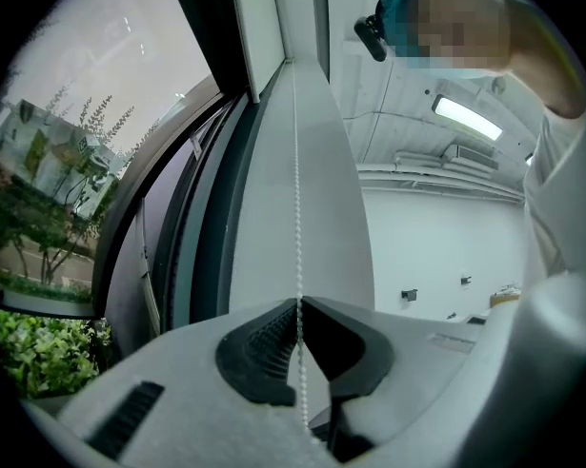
- how far is the point at 183,176 from the point at 403,278 in real life
In m, please.
- 2.07 metres.
- What distance separates the point at 416,163 from the point at 419,219? In m, please.
- 0.75 metres.
- I'd like to know which is nearer the camera: the point at 416,163 or the point at 419,219.
- The point at 416,163.
- the point at 403,278 vs the point at 183,176, which is further away
- The point at 403,278.
- What is the depth separation between the point at 228,241 and the point at 342,125, the farther of the two? In m, please.
- 0.08 metres.
- How much is the distance from the point at 342,125 to the point at 368,135? In m, please.
- 1.54 metres.
- What depth would a depth sensor at the camera report for the point at 368,135? In m, please.
- 1.34 metres.
